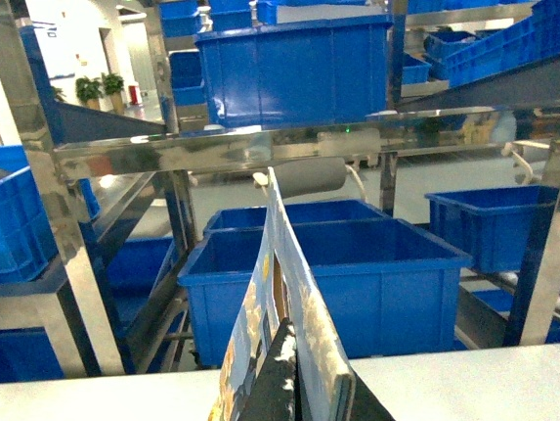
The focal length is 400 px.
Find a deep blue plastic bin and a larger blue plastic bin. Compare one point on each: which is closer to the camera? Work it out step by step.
Deep blue plastic bin: pixel (487, 222), depth ≈ 96.5 cm
Larger blue plastic bin: pixel (327, 80), depth ≈ 70.3 cm
Comparison: 70.3 < 96.5
Answer: larger blue plastic bin
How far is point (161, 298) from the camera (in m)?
0.96
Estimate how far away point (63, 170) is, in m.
0.47
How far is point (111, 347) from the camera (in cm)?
59.9
